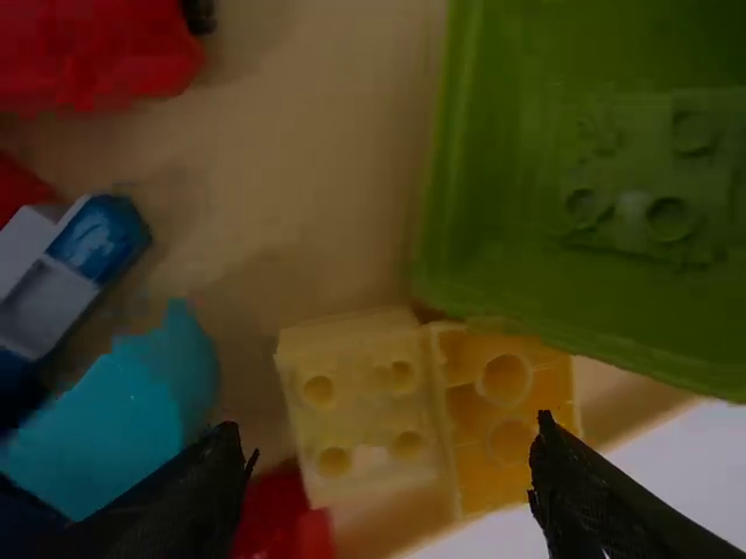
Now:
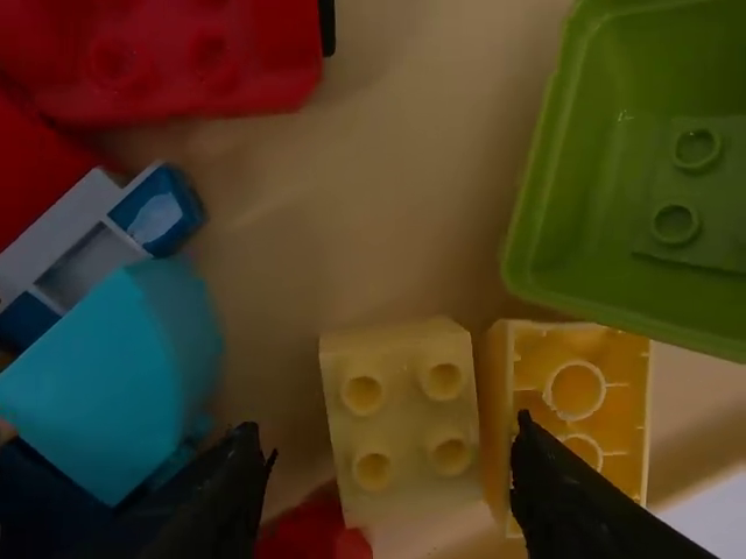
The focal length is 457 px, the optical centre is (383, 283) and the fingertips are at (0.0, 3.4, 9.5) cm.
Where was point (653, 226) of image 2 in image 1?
[564, 211]
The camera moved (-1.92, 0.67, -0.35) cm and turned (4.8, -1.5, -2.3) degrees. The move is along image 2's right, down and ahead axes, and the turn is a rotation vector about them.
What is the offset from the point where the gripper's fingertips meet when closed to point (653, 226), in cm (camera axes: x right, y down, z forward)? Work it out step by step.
Match in image 1: (564, 211)
Lens distortion: small
Without the rotation = (564, 211) rotated by (-4.8, 1.5, 2.3) degrees = (578, 257)
Disparity in x = 578 - 653 = -75 px
Pixels from centre = 578 - 383 = 195 px
Depth = (focal length * move right - pixels from centre * move ahead) / disparity = (457 * (-1.92) - 195 * (-0.35)) / (-75) = (-877.44 - (-68.25)) / (-75) = -809.19 / (-75) = 10.8 cm
Right of the camera = (x - centre x) * depth / focal length = (653 - 383) * 10.8 / 457 = 6.4 cm
Down from the camera = (y - centre y) * depth / focal length = (226 - 283) * 10.8 / 457 = -1.3 cm
Offset = (right, down, depth) - fingertips = (6.4, -1.3, 10.8) - (0.0, 3.4, 9.5) = (6.4, -4.7, 1.3) cm
Between the fingers? no
